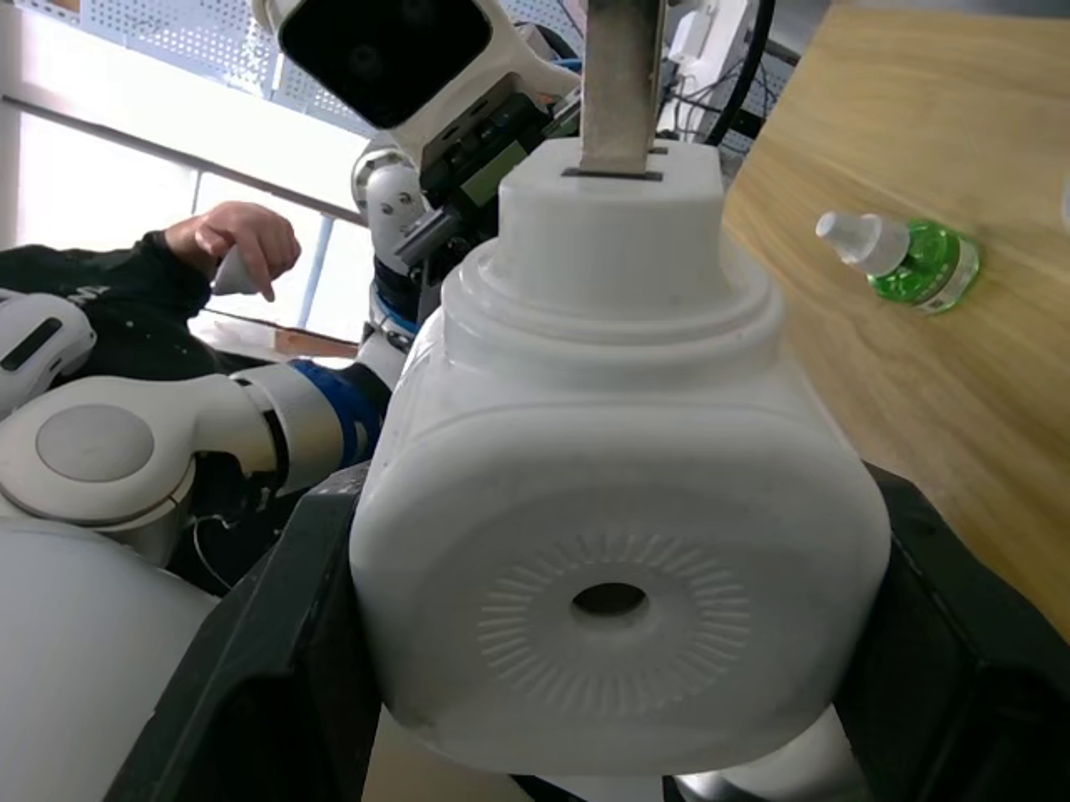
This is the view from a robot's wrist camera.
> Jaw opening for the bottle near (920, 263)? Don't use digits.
four centimetres
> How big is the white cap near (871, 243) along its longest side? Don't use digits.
five centimetres
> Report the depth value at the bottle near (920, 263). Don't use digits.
thirty-three centimetres
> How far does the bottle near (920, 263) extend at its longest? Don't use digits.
nine centimetres
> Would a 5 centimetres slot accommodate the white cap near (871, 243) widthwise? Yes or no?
yes
